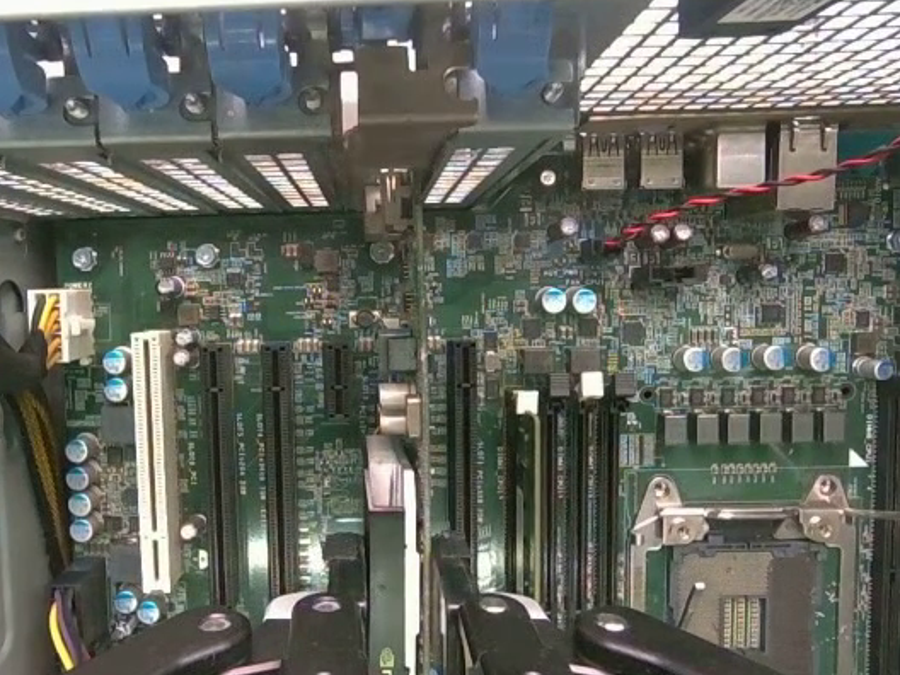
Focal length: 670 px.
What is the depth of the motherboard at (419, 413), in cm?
22.6
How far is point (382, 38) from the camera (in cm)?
10.9
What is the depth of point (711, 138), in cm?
19.4
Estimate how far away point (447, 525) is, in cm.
22.5
